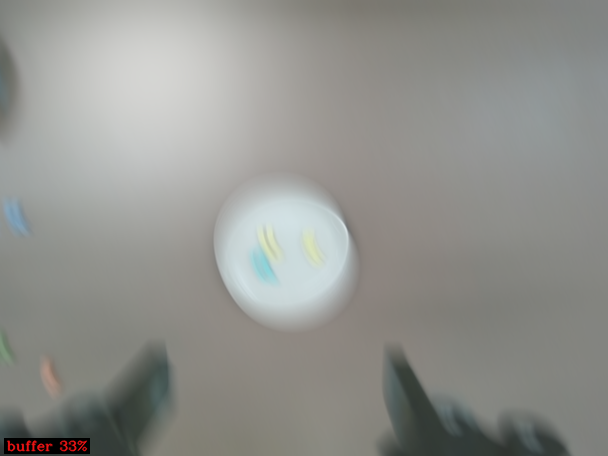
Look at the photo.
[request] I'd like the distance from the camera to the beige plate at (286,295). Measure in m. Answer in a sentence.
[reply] Seen from the camera, the beige plate at (286,295) lies at a depth of 0.57 meters.
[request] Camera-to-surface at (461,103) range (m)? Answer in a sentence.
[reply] The camera is separated from the surface at (461,103) by 0.54 meters.
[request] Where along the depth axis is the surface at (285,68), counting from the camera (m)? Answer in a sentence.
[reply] Along the camera's viewing axis, the surface at (285,68) is 0.54 meters out.
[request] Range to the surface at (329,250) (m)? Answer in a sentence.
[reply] Seen from the camera, the surface at (329,250) lies at a depth of 0.56 meters.
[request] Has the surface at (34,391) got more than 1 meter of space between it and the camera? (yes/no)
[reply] No.
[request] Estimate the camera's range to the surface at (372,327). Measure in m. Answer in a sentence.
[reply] The picture puts the surface at (372,327) at a depth of 0.58 meters.
